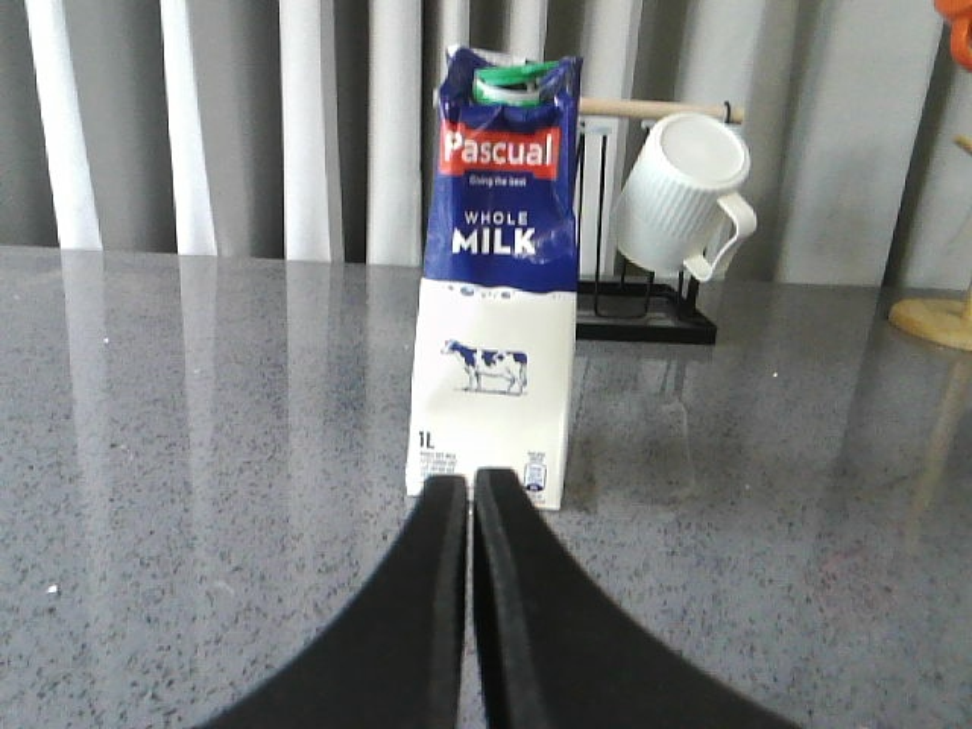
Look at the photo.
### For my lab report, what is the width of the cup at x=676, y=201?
About 99mm.

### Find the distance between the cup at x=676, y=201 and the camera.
About 539mm.

